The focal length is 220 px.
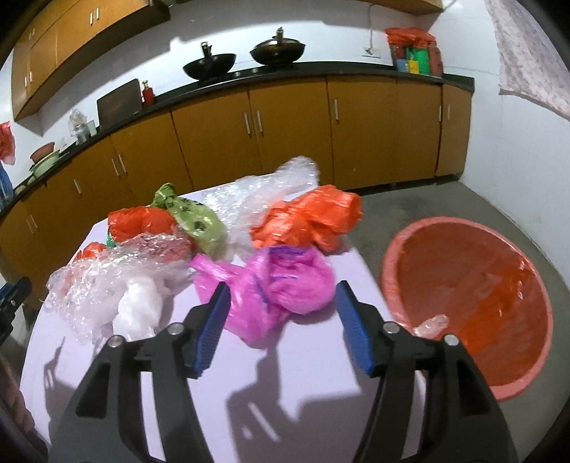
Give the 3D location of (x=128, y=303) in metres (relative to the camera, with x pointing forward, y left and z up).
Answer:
(0.170, 0.154, -0.069)

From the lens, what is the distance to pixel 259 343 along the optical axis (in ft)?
0.572

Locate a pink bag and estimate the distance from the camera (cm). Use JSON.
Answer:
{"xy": [278, 285], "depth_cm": 16.8}

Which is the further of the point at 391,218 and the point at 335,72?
the point at 391,218

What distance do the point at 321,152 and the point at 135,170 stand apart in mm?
1021

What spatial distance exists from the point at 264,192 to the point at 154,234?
5.19 inches

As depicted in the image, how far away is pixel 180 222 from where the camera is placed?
23.8cm

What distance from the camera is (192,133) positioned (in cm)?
92.5

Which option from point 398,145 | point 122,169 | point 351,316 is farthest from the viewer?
point 398,145

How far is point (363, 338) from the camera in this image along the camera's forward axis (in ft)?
0.234

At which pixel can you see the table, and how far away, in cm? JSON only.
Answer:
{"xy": [303, 385], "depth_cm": 13.9}

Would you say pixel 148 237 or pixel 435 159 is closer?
pixel 148 237

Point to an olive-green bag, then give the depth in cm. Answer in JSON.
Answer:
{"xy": [196, 220], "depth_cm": 25.3}

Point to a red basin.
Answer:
(474,302)

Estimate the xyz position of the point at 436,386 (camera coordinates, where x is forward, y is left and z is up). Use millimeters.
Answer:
(45, -50, -50)

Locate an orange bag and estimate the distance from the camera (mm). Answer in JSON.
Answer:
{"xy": [310, 217], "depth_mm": 216}

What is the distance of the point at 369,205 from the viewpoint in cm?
120.5

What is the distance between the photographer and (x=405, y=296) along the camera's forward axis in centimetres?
30.9

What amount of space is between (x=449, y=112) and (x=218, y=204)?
152.6 centimetres

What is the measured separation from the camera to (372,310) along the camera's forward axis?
86 millimetres

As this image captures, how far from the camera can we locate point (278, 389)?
5.45 inches

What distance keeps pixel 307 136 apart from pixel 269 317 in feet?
3.387
